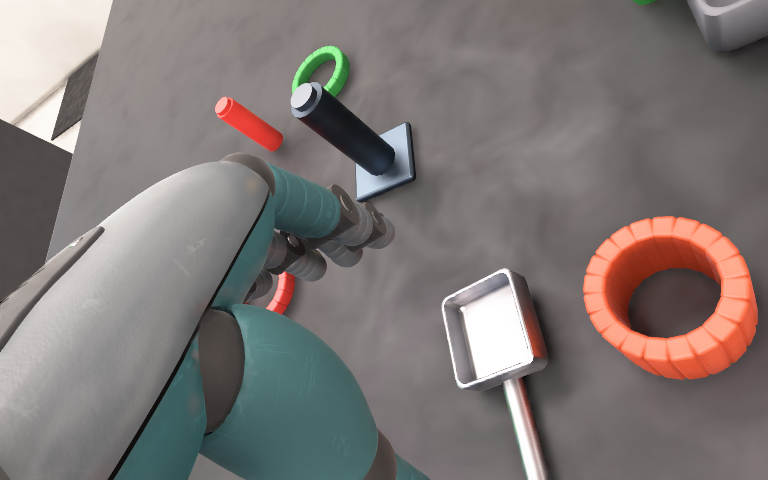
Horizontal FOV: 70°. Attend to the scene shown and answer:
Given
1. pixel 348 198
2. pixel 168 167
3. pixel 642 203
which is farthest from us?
pixel 168 167

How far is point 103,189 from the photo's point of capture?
0.69 meters

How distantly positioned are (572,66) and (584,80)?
15 millimetres

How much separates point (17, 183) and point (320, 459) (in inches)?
111.76

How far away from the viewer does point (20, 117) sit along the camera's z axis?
12.848 feet

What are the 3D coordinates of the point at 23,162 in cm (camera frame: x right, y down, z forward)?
(-162.7, -35.0, 247.7)

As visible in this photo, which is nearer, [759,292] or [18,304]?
[18,304]

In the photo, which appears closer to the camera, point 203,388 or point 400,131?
point 203,388

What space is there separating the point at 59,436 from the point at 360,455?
0.06 m

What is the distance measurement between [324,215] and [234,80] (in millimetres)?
484

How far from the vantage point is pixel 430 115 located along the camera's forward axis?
16.08 inches

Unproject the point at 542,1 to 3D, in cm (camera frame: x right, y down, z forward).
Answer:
(11.1, -16.8, 38.6)

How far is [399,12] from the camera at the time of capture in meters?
0.47

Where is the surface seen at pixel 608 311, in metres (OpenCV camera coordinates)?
(0.098, 0.031, 0.240)

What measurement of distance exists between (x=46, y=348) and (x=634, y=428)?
25.6 centimetres

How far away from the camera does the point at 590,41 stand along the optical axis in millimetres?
351

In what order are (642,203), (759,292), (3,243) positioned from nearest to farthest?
(759,292), (642,203), (3,243)

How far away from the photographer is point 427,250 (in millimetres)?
365

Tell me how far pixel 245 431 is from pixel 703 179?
271mm

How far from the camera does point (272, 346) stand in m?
0.10

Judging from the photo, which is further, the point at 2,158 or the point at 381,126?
the point at 2,158

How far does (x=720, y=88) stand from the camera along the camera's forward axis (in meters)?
0.29

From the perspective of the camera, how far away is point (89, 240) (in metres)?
0.10
